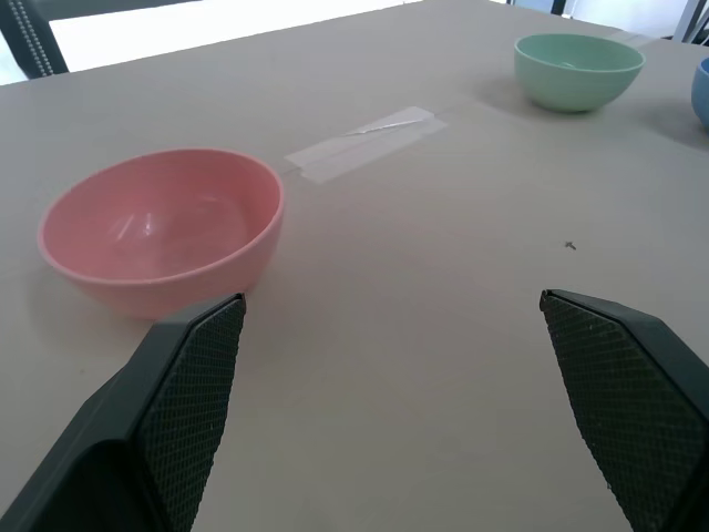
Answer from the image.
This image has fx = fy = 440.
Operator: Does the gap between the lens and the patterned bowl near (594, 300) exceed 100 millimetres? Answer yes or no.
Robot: no patterned bowl in view
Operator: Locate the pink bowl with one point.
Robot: (165, 227)
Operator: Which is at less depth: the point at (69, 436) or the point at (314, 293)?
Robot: the point at (69, 436)
